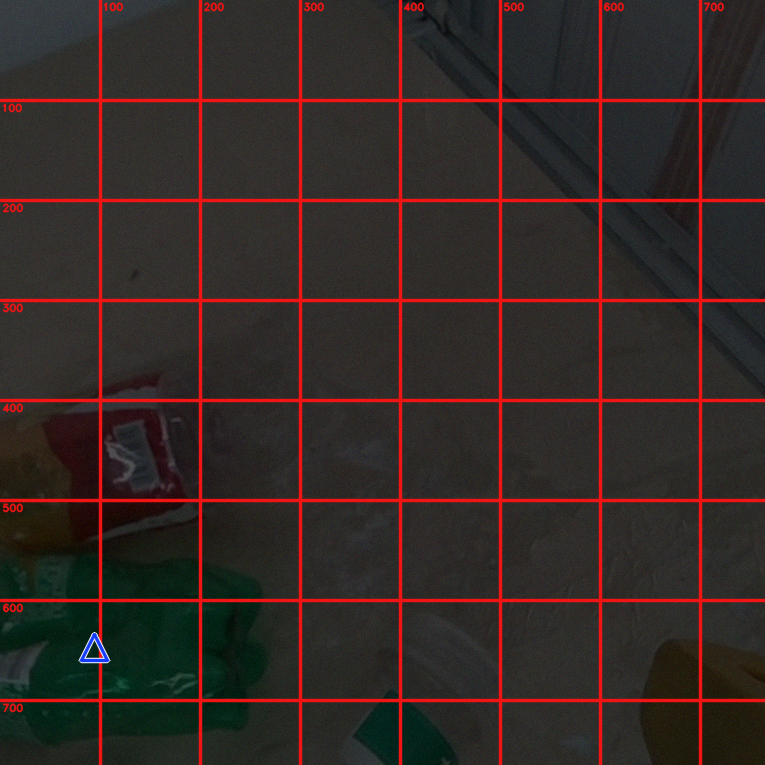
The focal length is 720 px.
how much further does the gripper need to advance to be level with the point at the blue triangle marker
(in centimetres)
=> 11.0 centimeters
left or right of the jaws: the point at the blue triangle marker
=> Left
